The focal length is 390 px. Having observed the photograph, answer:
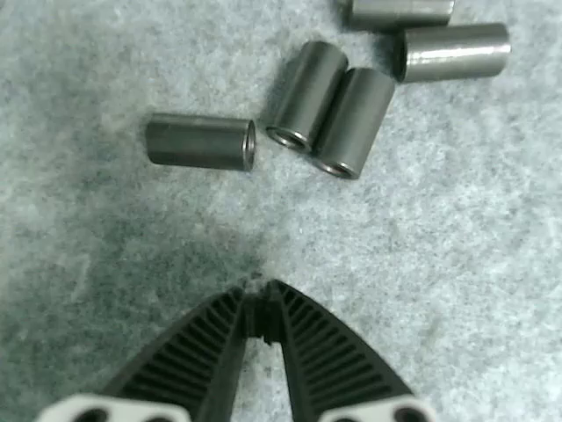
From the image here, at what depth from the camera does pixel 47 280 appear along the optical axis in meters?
0.133

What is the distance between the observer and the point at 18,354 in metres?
0.130

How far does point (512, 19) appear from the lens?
0.151 metres

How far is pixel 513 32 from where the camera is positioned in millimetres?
150

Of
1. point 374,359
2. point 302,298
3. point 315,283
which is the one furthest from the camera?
point 315,283

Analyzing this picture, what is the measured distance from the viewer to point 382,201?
138 millimetres

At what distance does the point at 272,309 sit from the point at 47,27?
13.6 cm

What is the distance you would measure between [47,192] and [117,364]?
6.4cm

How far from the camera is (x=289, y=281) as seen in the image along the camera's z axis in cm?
13.3

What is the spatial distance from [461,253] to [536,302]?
0.028 meters

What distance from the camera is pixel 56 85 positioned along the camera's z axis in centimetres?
14.5

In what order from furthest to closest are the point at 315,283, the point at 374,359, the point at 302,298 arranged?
the point at 315,283
the point at 302,298
the point at 374,359

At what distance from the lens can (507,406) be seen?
125 millimetres

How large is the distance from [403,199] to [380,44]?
0.194ft

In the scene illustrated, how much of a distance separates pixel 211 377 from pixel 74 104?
11.3 cm

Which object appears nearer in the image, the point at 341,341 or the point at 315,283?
the point at 341,341

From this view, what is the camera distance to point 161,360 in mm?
87

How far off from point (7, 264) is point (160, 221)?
52 mm

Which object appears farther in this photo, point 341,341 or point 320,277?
point 320,277

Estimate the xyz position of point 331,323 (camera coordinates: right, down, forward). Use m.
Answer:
(0.010, 0.028, 0.100)

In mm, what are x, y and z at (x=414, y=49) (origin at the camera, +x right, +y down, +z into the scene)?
(40, -53, 131)

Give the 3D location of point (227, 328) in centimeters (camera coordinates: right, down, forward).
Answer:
(-1.6, 3.0, 10.1)
